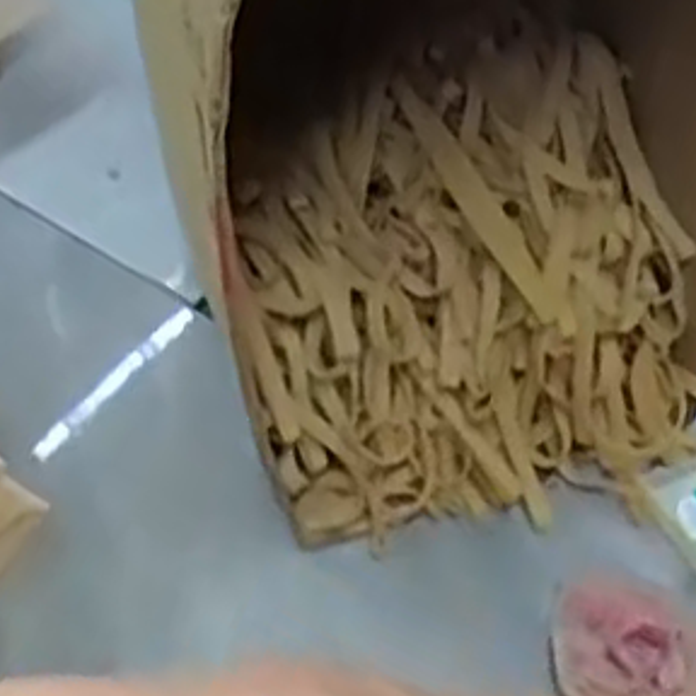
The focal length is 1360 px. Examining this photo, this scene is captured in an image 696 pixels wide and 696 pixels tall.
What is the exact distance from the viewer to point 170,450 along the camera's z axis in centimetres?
78.8

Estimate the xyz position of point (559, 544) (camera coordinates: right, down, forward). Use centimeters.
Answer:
(11.8, 11.0, 75.9)

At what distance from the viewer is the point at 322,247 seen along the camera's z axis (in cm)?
72.5

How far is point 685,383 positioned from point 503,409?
11.0 centimetres

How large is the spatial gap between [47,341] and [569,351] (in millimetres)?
341

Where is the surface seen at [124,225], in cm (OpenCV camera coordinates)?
(-15.8, -8.7, 97.7)

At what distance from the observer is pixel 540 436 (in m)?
0.779

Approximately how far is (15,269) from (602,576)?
1.412ft

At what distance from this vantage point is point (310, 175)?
2.396ft

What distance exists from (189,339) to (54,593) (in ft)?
0.539

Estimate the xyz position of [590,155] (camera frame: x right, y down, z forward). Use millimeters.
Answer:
(136, -107, 747)

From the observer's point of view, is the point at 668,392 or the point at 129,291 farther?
the point at 129,291

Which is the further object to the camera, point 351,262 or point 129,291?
point 129,291

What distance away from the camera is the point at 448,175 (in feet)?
2.403

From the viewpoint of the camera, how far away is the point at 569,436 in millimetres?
773

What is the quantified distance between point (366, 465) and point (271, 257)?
0.429 ft

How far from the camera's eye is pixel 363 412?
29.84 inches

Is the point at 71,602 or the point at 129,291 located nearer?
the point at 71,602

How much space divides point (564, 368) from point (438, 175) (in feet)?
0.427

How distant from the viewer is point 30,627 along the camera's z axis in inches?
30.75

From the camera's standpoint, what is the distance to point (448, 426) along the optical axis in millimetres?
764
